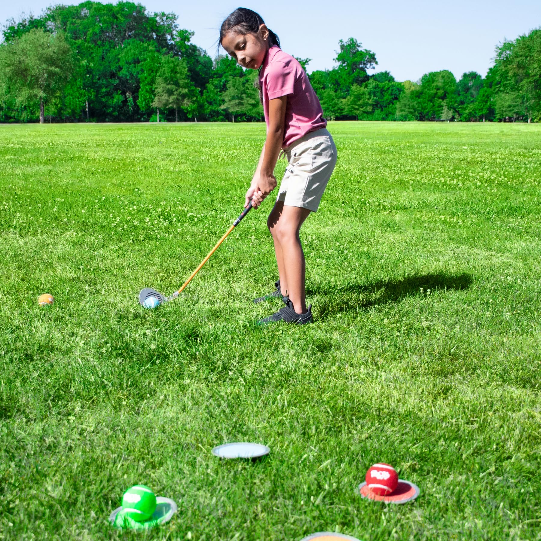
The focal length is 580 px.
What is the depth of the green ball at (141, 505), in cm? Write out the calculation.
Endpoints: (139, 485), (139, 521)
Physical size: about 13.1 cm
Apparent size = 521 - 485 = 36 px
Distance from the camera = focal length * physical size / apparent size = 580 * 13.1 / 36 = 211.1 cm
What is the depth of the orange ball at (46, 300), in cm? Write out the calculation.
Endpoints: (37, 300), (54, 300)
Physical size: about 12.6 cm
Apparent size = 54 - 37 = 17 px
Distance from the camera = focal length * physical size / apparent size = 580 * 12.6 / 17 = 429.9 cm
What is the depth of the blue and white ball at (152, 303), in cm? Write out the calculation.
Endpoints: (143, 303), (159, 303)
Physical size: about 12.8 cm
Apparent size = 159 - 143 = 16 px
Distance from the camera = focal length * physical size / apparent size = 580 * 12.8 / 16 = 464.0 cm
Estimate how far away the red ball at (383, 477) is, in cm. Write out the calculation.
Endpoints: (365, 479), (398, 479)
Physical size: about 13.0 cm
Apparent size = 398 - 365 = 33 px
Distance from the camera = focal length * physical size / apparent size = 580 * 13.0 / 33 = 228.5 cm
